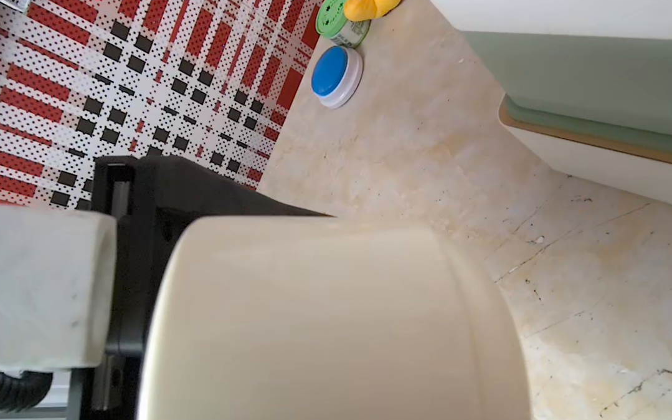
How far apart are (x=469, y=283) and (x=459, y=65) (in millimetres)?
457

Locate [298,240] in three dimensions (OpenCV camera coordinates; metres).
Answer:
(-0.008, 0.006, 0.085)

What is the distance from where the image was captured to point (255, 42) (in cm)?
74.0

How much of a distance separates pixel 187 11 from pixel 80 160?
269 mm

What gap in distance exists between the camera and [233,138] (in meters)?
0.762

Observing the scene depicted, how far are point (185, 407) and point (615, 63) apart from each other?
0.720 ft

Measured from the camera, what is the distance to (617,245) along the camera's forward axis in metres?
0.324

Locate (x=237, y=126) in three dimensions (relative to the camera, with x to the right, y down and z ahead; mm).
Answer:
(-177, -139, 762)

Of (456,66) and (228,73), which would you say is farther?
(228,73)

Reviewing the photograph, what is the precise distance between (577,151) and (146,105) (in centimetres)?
60.6

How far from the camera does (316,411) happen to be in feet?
0.217

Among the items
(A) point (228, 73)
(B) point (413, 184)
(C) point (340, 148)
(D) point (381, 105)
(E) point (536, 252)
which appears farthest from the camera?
(A) point (228, 73)

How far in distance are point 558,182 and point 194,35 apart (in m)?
0.572

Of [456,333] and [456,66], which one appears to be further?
[456,66]

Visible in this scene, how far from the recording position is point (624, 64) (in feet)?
0.631

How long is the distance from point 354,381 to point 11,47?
0.680 m

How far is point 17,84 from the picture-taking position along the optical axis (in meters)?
0.564

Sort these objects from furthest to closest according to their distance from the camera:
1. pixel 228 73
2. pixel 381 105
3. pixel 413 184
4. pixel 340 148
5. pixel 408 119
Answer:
pixel 228 73
pixel 340 148
pixel 381 105
pixel 408 119
pixel 413 184

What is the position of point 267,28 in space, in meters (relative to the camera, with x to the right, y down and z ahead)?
(-0.119, -0.293, 0.744)

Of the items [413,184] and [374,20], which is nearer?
[413,184]

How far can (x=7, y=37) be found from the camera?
546 mm

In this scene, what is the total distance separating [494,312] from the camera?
7.9 centimetres

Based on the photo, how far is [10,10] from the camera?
1.774 ft
